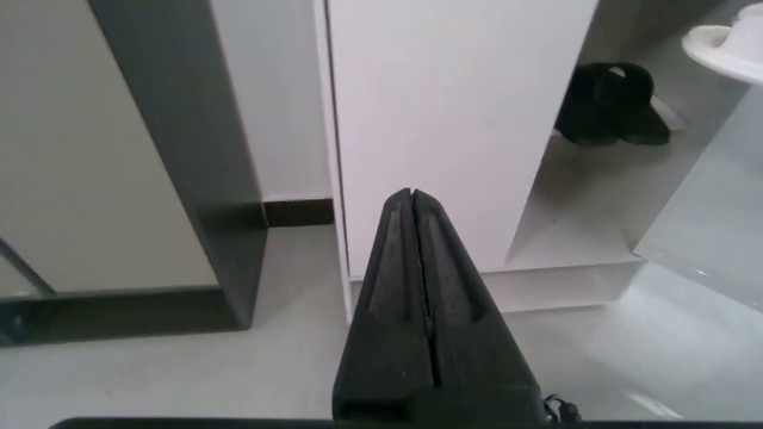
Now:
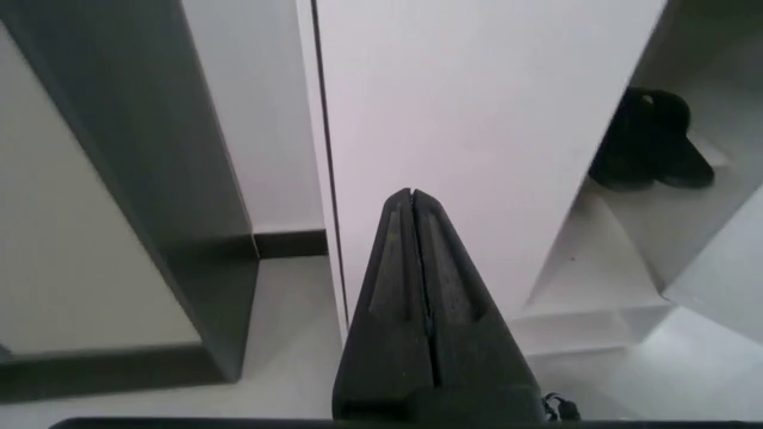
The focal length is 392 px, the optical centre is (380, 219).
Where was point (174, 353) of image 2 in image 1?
[194, 298]
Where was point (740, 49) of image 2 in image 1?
[694, 26]
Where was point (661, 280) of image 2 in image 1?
[631, 237]
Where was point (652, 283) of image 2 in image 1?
[623, 240]
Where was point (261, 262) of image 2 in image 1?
[270, 230]
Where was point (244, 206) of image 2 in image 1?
[256, 177]
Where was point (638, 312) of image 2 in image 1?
[612, 269]
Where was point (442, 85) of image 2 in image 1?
[426, 43]
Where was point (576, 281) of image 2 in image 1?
[556, 241]
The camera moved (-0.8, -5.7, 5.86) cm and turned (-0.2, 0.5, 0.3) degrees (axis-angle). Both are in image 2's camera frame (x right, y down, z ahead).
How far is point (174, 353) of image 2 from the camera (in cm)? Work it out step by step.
In image 1: (194, 298)
Lens distortion: small
Without the rotation = (194, 298) rotated by (0.2, -0.5, -0.3) degrees = (190, 298)
Shift in y = 298 - 353 = -55 px
Pixels from centre = 298 - 219 = 79 px
Depth = (focal length * move down - pixels from centre * move ahead) / shift = (392 * (-5.7) - 79 * 5.86) / (-55) = (-2234.4 - 462.94) / (-55) = -2697.34 / (-55) = 49.0 cm
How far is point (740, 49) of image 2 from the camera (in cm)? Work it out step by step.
In image 1: (694, 26)
Lens distortion: small
Without the rotation = (694, 26) rotated by (0.2, -0.5, -0.3) degrees = (688, 24)
Shift in x = 688 - 740 = -52 px
Pixels from centre = 688 - 380 = 308 px
Depth = (focal length * move right - pixels from centre * move ahead) / shift = (392 * (-0.8) - 308 * 5.86) / (-52) = (-313.6 - 1804.88) / (-52) = -2118.48 / (-52) = 40.7 cm
